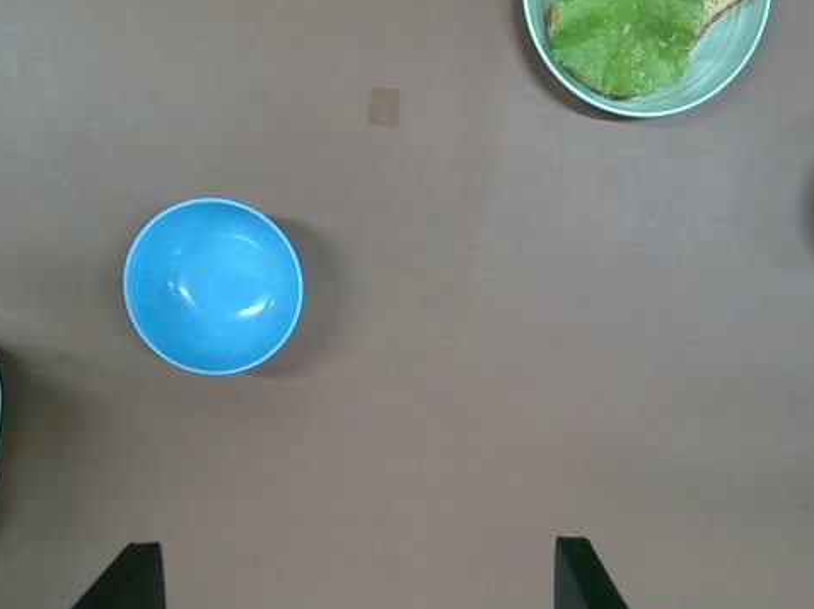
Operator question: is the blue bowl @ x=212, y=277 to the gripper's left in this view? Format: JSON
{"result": true}
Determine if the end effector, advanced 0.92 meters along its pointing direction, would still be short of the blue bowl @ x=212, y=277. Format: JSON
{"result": false}
